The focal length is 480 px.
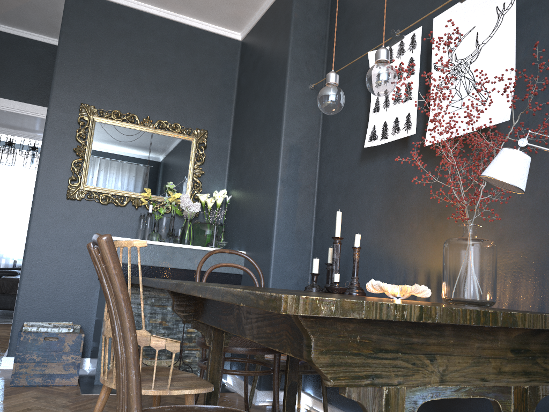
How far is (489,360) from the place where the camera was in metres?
1.14

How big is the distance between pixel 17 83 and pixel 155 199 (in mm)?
2039

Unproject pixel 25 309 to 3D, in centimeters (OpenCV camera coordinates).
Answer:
(-181, 70, 346)

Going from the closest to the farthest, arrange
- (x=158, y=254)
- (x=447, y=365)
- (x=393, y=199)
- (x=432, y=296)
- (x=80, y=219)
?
(x=447, y=365), (x=432, y=296), (x=393, y=199), (x=158, y=254), (x=80, y=219)

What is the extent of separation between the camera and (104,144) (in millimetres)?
3790

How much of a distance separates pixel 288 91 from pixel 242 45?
4.43 ft

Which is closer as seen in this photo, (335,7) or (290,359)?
(290,359)

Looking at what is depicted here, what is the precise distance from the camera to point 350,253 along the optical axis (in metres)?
2.83

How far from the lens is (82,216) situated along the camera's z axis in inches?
145

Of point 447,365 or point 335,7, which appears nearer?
point 447,365

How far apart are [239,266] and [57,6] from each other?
3.12 meters

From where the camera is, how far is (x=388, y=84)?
64.2 inches

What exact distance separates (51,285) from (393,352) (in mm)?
3175

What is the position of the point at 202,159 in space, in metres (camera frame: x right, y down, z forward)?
(-0.62, -0.47, 4.11)

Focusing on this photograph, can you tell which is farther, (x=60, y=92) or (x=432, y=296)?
(x=60, y=92)

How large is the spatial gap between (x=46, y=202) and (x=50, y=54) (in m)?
1.99

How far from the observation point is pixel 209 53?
4267mm

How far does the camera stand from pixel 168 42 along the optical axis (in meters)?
4.12

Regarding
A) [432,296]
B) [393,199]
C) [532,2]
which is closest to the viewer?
[532,2]

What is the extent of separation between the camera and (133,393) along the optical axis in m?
0.95

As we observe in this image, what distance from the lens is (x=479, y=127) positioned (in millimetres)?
1585

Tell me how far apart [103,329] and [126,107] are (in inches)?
104

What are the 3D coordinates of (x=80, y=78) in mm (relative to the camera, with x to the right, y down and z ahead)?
(-1543, -1078, 3785)
